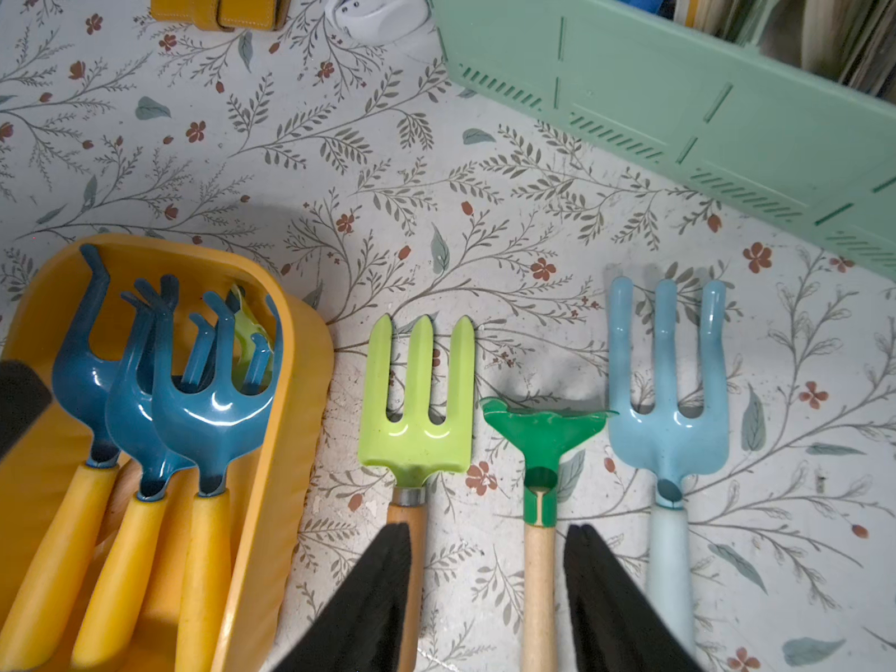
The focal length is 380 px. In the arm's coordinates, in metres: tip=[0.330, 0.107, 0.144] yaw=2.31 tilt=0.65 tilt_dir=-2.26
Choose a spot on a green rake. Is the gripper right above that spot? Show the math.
Green rake: at (544, 430)
Spot straight below the gripper: (519, 462)
Gap right in the image ≈ 0.015 m
Gap up in the image ≈ 0.018 m
Image right, in the arm's axes = (cos(yaw), sin(yaw)) = (cos(2.31), sin(2.31)) = (-0.674, 0.739)
Image up, in the arm's axes = (-sin(yaw), cos(yaw)) = (-0.739, -0.674)
Move = gap right × image right + gap up × image up = 0.015 × (-0.674, 0.739) + 0.018 × (-0.739, -0.674) = (-0.023, -0.001) m
New position = tip + move = (0.330, 0.107) + (-0.023, -0.001) = (0.307, 0.106) m
Distance to move = √((-0.023)² + (-0.001)²) = 0.023 m
Lined up (within 0.02 m)? 0.023 ≥ 0.02, so no
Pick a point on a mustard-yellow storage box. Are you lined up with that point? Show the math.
Mustard-yellow storage box: at (304, 372)
Spot straight below the gripper: (519, 462)
Gap right in the image ≈ -0.113 m
Gap up in the image ≈ 0.048 m
Image right, in the arm's axes = (cos(yaw), sin(yaw)) = (cos(2.31), sin(2.31)) = (-0.674, 0.739)
Image up, in the arm's axes = (-sin(yaw), cos(yaw)) = (-0.739, -0.674)
Move = gap right × image right + gap up × image up = -0.113 × (-0.674, 0.739) + 0.048 × (-0.739, -0.674) = (0.041, -0.116) m
New position = tip + move = (0.330, 0.107) + (0.041, -0.116) = (0.371, -0.009) m
Distance to move = √(0.041² + (-0.116)²) = 0.123 m
Lined up (within 0.02 m)? 0.123 ≥ 0.02, so no
